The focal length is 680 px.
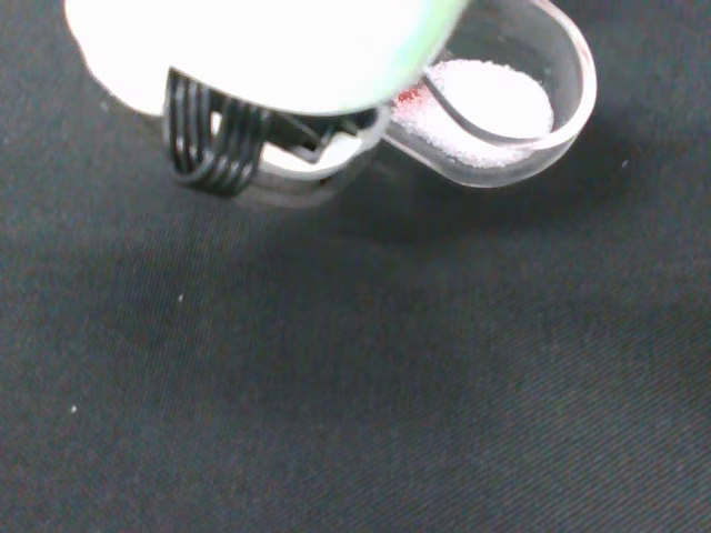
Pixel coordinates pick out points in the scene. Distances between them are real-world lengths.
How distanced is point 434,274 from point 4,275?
80 millimetres

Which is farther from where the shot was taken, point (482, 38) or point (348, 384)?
point (482, 38)

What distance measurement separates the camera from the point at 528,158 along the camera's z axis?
0.136 m

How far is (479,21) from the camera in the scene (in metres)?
0.148

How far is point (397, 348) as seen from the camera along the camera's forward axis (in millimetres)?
121

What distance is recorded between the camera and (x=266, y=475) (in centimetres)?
10.9

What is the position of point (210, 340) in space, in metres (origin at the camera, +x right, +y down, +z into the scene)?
(-0.026, 0.013, 0.121)

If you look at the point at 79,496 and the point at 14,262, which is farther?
the point at 14,262

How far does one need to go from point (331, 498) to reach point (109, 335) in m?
0.049

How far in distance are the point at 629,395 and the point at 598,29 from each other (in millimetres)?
92

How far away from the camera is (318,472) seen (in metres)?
0.109

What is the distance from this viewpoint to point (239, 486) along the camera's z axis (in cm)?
10.8

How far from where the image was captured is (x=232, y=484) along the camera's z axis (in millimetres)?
108

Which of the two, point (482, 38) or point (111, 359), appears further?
point (482, 38)

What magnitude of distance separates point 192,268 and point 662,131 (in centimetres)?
10.3

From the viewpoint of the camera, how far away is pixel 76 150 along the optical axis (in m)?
0.144

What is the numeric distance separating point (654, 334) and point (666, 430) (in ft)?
0.058

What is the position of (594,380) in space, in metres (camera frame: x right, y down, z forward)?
(0.041, 0.020, 0.118)

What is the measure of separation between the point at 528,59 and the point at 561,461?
0.278ft

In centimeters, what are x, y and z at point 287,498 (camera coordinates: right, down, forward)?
(-1.1, 3.6, 10.7)

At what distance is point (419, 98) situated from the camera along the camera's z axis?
0.143 metres
